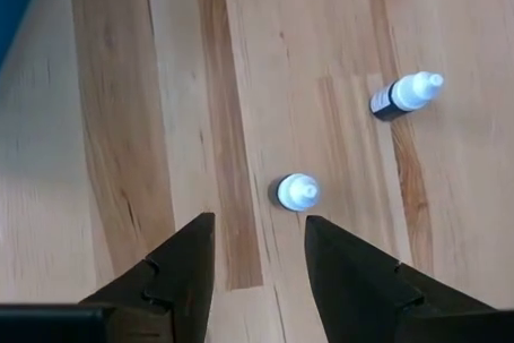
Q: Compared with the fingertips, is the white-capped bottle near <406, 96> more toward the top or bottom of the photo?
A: top
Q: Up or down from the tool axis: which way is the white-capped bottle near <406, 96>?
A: up
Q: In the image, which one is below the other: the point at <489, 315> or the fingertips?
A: the point at <489, 315>
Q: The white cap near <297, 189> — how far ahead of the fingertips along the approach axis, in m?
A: 0.060
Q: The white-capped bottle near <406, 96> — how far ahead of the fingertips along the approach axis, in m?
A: 0.089
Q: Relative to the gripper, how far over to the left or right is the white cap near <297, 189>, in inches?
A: right by 0.7
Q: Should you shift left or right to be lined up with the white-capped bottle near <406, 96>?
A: right
